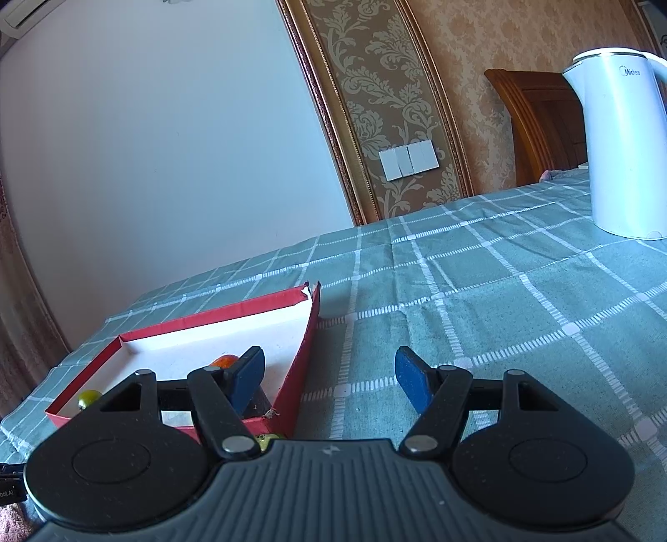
spatial distance the surface at [285, 301] to the surface at [530, 358] (millimetres): 255
est. distance the surface at [177, 119] to the surface at [173, 58] (millimetres): 231
nearer to lens (the surface at [530, 358] / the surface at [285, 301]): surface at [530, 358]
the surface at [204, 195] camera depth (millimetres): 875
the surface at [262, 50] distance to camera (millimetres): 736
deeper object, the surface at [177, 119] vs the surface at [414, 244]: surface at [177, 119]
direct distance the surface at [414, 244]–the surface at [262, 50] (millimetres): 768
